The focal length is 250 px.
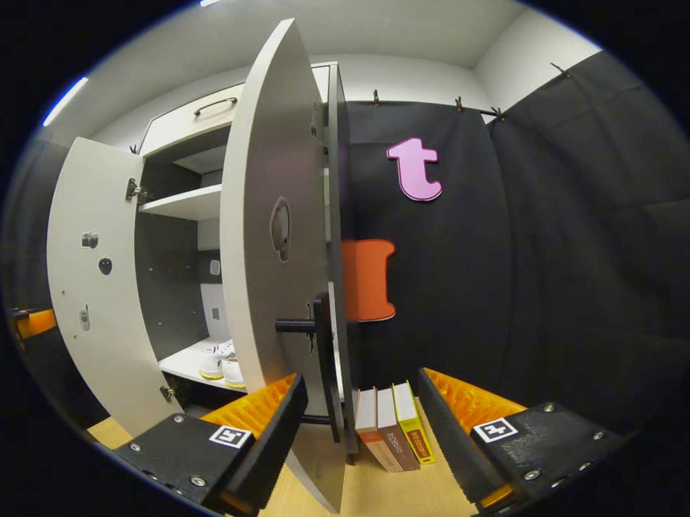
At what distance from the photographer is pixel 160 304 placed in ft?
1.69

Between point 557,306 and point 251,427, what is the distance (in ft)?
2.79

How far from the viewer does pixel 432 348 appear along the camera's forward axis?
29.79 inches

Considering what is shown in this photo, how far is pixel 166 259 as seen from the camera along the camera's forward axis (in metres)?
0.56

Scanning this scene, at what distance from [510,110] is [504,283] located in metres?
0.84

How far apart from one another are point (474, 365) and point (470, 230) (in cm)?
57.7

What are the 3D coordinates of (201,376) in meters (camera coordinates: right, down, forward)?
(-0.342, 0.310, 0.421)

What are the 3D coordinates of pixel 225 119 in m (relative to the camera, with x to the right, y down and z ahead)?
(-0.266, -0.345, 0.391)

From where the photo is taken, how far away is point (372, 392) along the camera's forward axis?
49.1cm

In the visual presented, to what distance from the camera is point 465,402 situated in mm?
87

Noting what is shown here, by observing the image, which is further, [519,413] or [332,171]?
[332,171]

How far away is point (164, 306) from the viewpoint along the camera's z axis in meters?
0.53

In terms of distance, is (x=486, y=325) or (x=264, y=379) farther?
(x=486, y=325)

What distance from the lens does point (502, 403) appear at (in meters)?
0.07

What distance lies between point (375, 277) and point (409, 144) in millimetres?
571

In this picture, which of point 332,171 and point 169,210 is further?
point 169,210

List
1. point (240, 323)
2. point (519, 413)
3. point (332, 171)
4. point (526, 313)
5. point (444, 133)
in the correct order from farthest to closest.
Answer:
1. point (444, 133)
2. point (526, 313)
3. point (332, 171)
4. point (240, 323)
5. point (519, 413)

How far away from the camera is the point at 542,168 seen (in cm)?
56.0

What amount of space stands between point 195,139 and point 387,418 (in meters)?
0.82

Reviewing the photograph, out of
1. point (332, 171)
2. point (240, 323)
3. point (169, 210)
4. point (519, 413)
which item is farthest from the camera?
point (169, 210)

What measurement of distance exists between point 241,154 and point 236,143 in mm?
11

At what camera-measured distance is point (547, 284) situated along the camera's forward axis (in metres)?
0.57

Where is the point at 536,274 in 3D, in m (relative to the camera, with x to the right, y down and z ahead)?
(0.659, 0.060, 0.632)
